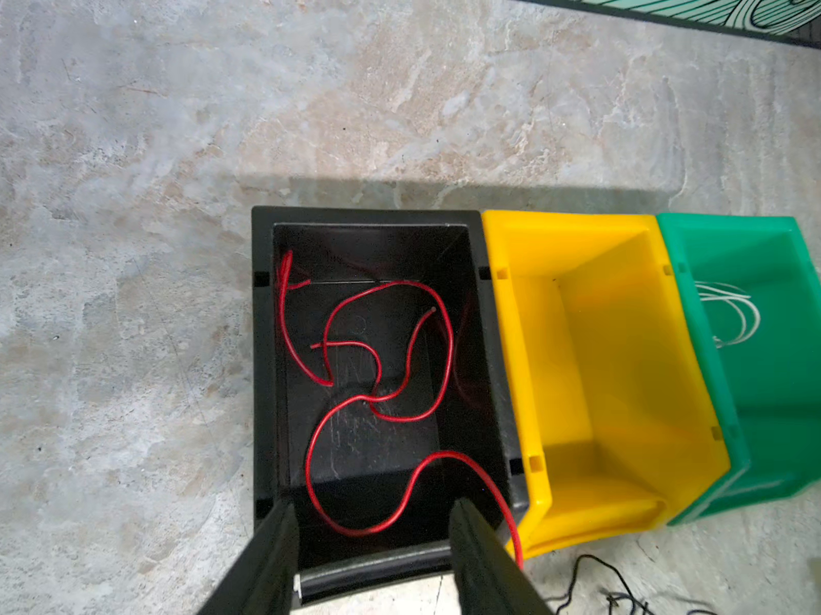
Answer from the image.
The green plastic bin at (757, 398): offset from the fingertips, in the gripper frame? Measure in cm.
28.5cm to the right, then 7.5cm down, then 13.6cm forward
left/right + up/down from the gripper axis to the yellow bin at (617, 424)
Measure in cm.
16.7cm to the right, then 7.7cm down
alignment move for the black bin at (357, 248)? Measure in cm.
0.6cm to the left, then 3.1cm up
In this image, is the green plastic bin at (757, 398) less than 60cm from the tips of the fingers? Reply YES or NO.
YES
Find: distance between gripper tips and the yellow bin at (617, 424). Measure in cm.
21.7cm
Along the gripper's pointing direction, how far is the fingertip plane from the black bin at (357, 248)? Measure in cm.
13.2cm
